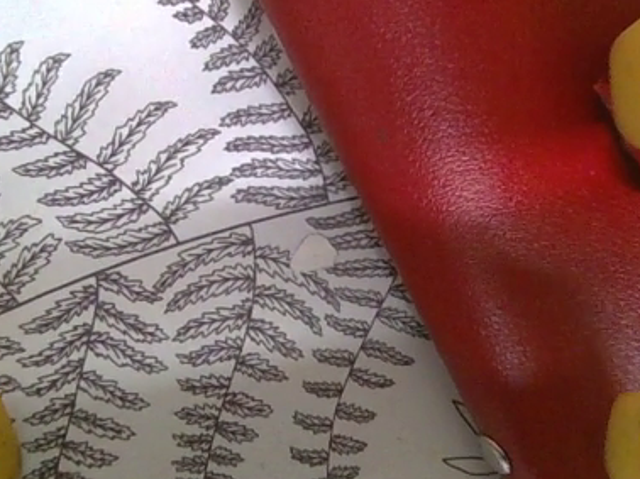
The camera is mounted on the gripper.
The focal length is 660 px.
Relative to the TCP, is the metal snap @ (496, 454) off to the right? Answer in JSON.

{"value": true}

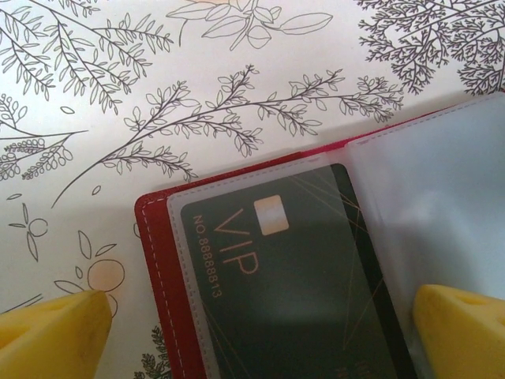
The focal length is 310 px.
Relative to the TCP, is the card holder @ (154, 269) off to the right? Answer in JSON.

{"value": false}

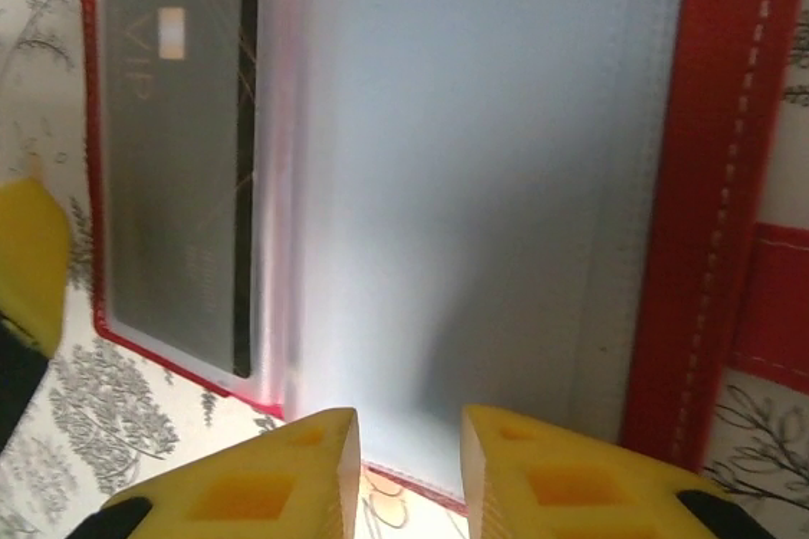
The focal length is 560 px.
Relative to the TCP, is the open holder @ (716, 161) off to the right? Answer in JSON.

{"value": true}

